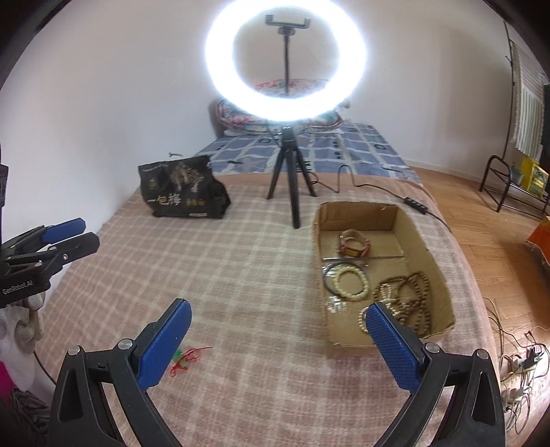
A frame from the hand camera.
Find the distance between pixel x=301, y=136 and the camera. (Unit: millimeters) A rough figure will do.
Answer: 1021 mm, roughly.
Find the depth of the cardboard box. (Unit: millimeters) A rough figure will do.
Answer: I'd estimate 321 mm.
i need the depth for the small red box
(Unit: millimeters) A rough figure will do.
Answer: This photo doesn't show any small red box.
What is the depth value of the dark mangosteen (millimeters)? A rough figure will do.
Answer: I can't spot any dark mangosteen.
